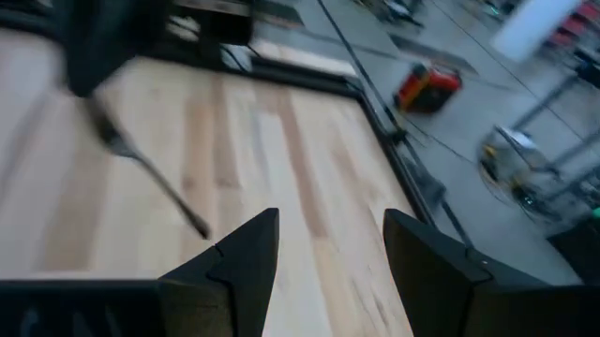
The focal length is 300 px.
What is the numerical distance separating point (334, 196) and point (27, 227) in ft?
1.169

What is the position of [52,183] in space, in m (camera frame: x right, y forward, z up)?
(-0.278, 0.333, -0.015)

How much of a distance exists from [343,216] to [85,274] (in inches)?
12.03

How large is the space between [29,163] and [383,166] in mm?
497

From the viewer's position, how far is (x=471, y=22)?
4.235 meters

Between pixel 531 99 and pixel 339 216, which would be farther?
pixel 531 99

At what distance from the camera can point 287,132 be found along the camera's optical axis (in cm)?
51.5

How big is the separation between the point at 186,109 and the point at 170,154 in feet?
0.312

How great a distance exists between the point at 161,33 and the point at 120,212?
0.217 m

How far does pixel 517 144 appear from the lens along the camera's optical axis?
8.652ft

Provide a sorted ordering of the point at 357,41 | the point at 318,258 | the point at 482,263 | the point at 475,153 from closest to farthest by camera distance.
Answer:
the point at 482,263 → the point at 318,258 → the point at 475,153 → the point at 357,41

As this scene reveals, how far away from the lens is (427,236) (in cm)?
8.1

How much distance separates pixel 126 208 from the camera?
0.339 meters

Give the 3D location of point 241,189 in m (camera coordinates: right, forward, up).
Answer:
(-0.083, 0.407, -0.027)

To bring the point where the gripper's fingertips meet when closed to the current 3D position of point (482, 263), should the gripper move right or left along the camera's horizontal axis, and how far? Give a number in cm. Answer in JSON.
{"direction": "right", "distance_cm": 2.9}

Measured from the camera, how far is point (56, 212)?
1.030 ft

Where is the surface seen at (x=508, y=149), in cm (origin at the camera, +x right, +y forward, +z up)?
(180.8, 266.6, 18.0)

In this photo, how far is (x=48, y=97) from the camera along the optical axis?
0.399 metres

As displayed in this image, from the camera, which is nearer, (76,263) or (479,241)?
(76,263)

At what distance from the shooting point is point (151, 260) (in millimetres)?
312

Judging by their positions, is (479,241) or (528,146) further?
(528,146)

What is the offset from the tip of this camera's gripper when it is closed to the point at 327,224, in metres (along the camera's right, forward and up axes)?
(0.022, 0.309, -0.056)

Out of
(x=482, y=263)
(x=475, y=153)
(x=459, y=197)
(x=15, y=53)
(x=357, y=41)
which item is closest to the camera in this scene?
(x=482, y=263)

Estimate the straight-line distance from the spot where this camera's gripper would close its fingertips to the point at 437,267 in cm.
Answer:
4.4

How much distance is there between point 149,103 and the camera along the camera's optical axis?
44.8 cm

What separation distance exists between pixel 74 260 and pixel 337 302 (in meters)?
0.275

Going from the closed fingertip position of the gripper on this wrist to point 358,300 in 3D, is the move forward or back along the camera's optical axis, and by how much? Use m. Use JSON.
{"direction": "forward", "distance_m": 0.251}
